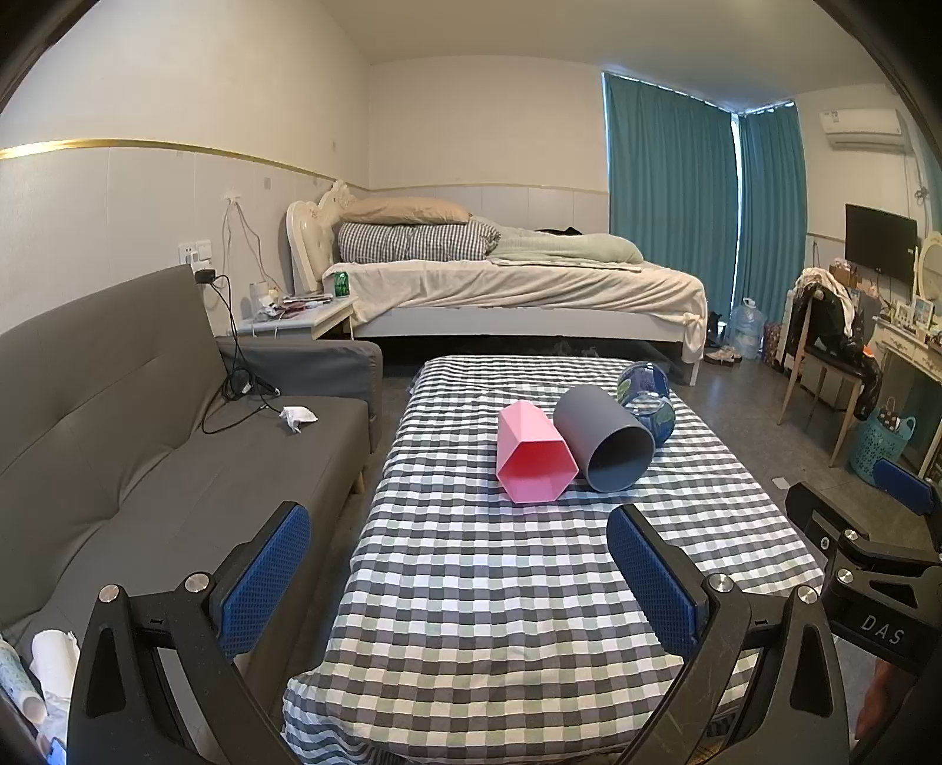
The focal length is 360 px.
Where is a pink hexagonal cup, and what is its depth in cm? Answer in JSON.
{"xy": [530, 453], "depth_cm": 28.2}
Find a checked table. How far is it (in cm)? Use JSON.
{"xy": [501, 588], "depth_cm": 22.0}
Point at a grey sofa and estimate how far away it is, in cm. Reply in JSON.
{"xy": [148, 441], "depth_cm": 62.9}
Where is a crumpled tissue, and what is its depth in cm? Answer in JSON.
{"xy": [298, 418], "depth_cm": 80.0}
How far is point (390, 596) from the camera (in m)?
0.215
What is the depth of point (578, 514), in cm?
28.2
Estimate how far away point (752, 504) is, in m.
0.260
